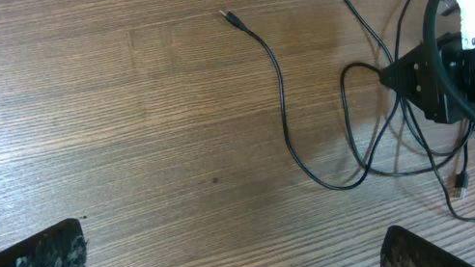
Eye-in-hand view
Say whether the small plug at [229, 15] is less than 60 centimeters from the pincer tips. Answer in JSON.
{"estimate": true}

